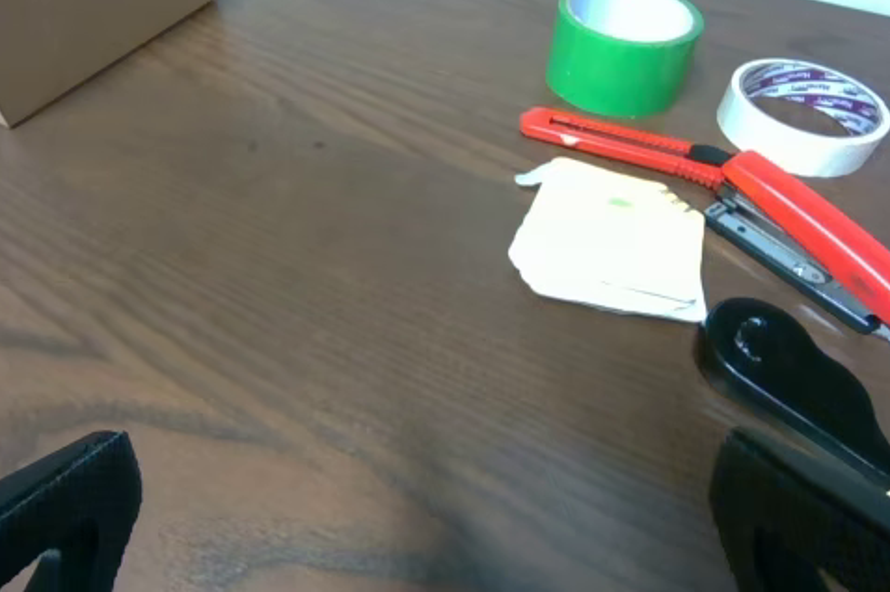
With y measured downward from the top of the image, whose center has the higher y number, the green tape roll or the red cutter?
the red cutter
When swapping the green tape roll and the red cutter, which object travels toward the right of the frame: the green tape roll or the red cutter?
the green tape roll
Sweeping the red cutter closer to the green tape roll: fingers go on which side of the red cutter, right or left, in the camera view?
right
